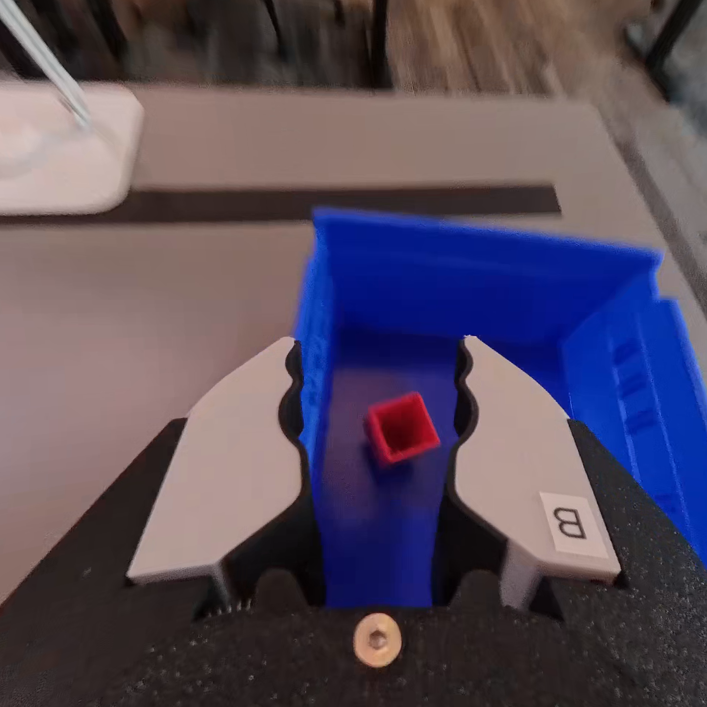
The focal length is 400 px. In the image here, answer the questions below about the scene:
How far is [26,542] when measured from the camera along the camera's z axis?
0.248 metres

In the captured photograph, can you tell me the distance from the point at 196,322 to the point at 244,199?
135mm

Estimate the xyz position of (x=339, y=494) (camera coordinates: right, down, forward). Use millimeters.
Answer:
(-8, 94, 260)

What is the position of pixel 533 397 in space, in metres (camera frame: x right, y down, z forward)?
(0.045, 0.011, 0.095)

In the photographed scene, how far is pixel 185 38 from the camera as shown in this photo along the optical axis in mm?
1774

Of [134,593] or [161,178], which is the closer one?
[134,593]

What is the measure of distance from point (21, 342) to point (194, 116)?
27.8 centimetres

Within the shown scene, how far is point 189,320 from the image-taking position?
322 mm

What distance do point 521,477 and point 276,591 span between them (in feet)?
0.158

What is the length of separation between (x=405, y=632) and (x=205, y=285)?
1.073ft

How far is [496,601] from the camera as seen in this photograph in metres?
0.055

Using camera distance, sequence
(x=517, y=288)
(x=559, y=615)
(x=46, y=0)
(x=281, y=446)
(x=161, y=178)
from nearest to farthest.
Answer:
(x=559, y=615), (x=281, y=446), (x=517, y=288), (x=161, y=178), (x=46, y=0)

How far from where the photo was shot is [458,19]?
1.927 metres

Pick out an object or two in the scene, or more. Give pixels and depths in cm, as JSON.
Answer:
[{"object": "blue bin", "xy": [474, 283], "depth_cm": 26.6}, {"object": "single red block", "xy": [403, 426], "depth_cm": 26.3}, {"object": "grey-brown table", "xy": [92, 354], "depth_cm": 30.7}]

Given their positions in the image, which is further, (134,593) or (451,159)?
(451,159)

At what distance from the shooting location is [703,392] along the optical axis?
0.187 meters

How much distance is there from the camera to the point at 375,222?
0.235 meters

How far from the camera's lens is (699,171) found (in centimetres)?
148.0
